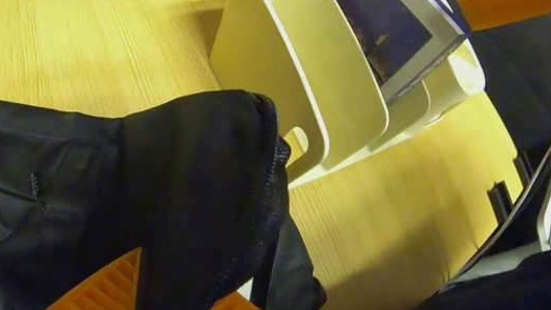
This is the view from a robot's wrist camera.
The real-world distance between pixel x=383, y=21 and pixel x=64, y=23 is approximately 40.1 cm.
Measured from the camera, the farther of pixel x=411, y=141 and pixel x=30, y=162 is pixel x=411, y=141.
The distance between the lens and pixel x=18, y=163 is 23.6 cm.
Of the two, pixel x=383, y=21 and pixel x=374, y=197, the one nearest the camera is pixel x=383, y=21.
Pixel x=415, y=174 sits 49.5 cm from the camera.
Pixel x=411, y=141 and pixel x=415, y=174 are 6.2 cm apart.
